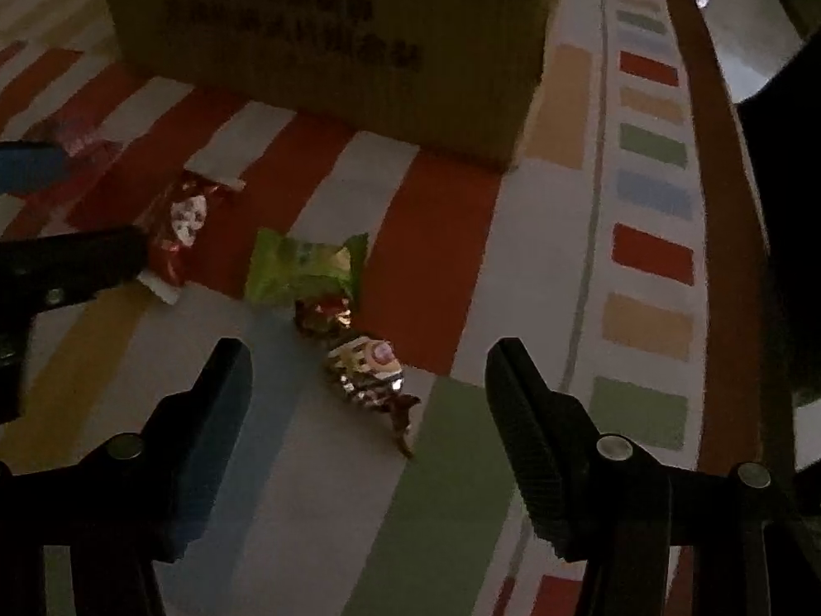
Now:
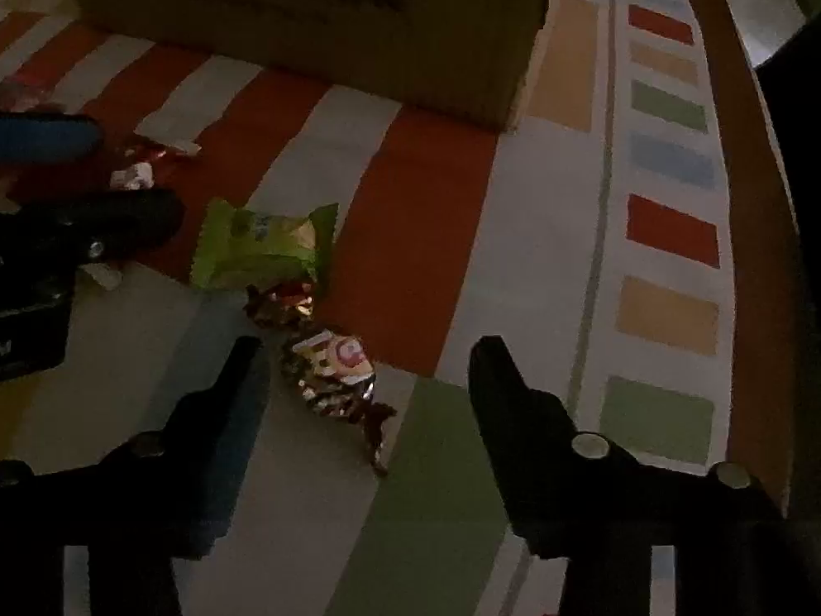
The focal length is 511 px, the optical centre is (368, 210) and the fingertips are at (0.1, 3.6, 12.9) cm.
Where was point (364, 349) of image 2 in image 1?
[394, 350]
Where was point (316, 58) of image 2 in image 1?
[342, 106]
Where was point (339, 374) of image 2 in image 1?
[374, 370]
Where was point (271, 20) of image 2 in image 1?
[302, 72]
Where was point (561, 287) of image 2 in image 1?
[555, 302]
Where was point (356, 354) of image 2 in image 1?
[387, 354]
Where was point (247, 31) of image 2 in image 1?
[280, 81]
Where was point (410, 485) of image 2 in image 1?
[432, 467]
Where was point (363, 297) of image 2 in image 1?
[390, 309]
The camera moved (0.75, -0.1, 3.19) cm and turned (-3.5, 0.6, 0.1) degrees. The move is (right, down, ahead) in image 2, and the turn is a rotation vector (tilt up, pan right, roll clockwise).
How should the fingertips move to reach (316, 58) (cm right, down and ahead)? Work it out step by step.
In image 1: (342, 106)
Lens distortion: too large to triangulate
Depth by eye: about 20.1 cm
Right of the camera: about -2.1 cm
Down from the camera: about -6.2 cm
From the fingertips = (right, down, depth) - fingertips = (-2.1, -6.2, 20.1) - (0.1, 3.6, 12.9) = (-2.2, -9.8, 7.2) cm
If I closed now, would that point be between the fingertips? no
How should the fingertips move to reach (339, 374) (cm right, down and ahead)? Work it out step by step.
In image 1: (374, 370)
Lens distortion: small
Corrected for the turn = (374, 370) rotated by (3.5, -0.6, -0.1) degrees = (369, 336)
Shift in y = 336 - 374 = -38 px
Pixels from centre = 336 - 210 = 126 px
Depth = (focal length * move down - pixels from centre * move ahead) / shift = (511 * (-0.1) - 126 * 3.19) / (-38) = (-51.1 - 401.94) / (-38) = -453.04 / (-38) = 11.9 cm
Right of the camera = (x - centre x) * depth / focal length = (339 - 368) * 11.9 / 511 = -0.7 cm
Down from the camera = (y - centre y) * depth / focal length = (374 - 210) * 11.9 / 511 = 3.8 cm
From the fingertips = (right, down, depth) - fingertips = (-0.7, 3.8, 11.9) - (0.1, 3.6, 12.9) = (-0.8, 0.2, -1.0) cm
If I closed now, would that point be between the fingertips? yes
